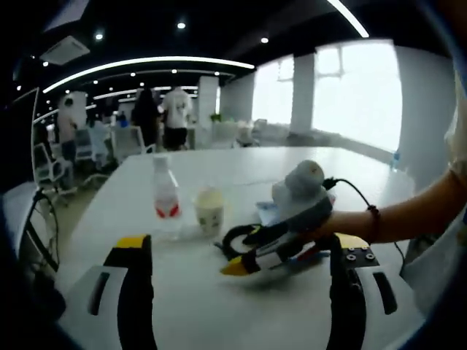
- What's the depth of the plastic bottle seen at <166, 186> in this frame?
- roughly 24.5 cm
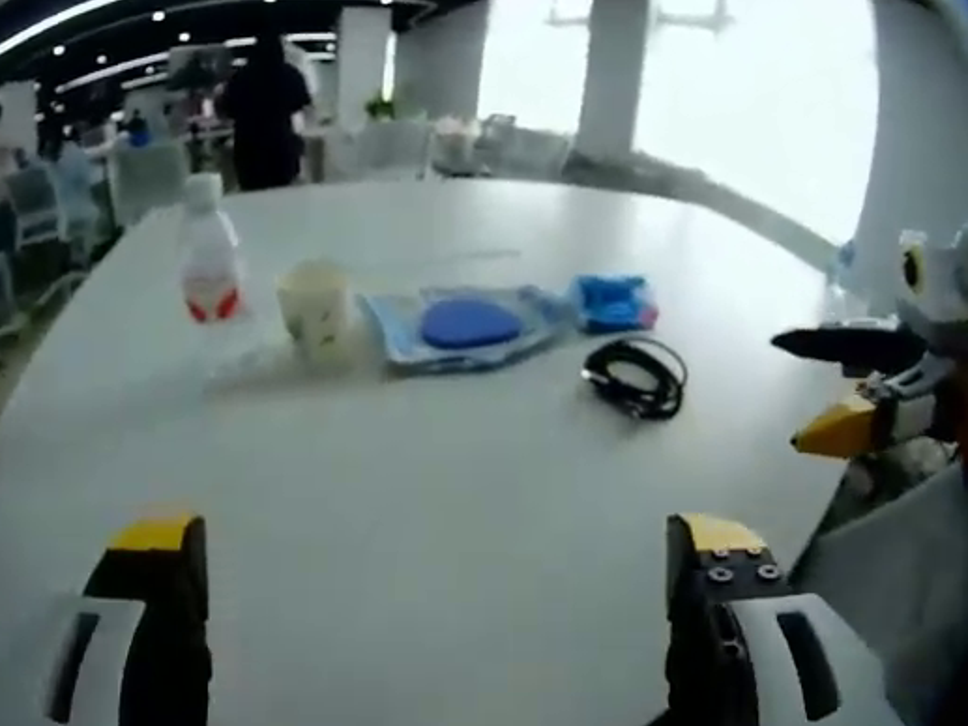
- What's the depth of the paper cup in this frame?
- roughly 28.9 cm
